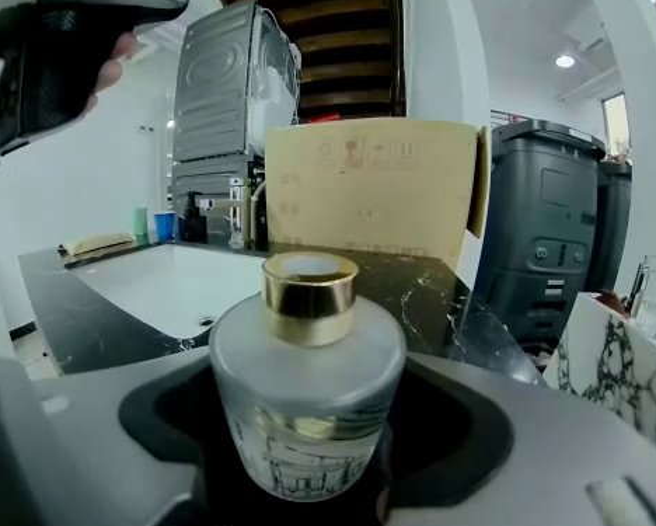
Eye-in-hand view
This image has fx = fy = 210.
What depth would a depth sensor at the camera report for the spot at (475,209)?
1) 18.1 inches 2) 9.5 inches 3) 5.0 inches
Answer: 1
What depth would a depth sensor at the camera report for the spot at (173,77)?
1) 133.7 inches 2) 194.0 inches 3) 63.5 inches 4) 92.2 inches
Answer: 3
What depth would a depth sensor at the camera report for the spot at (442,299)?
1) 10.4 inches 2) 15.8 inches
Answer: 1
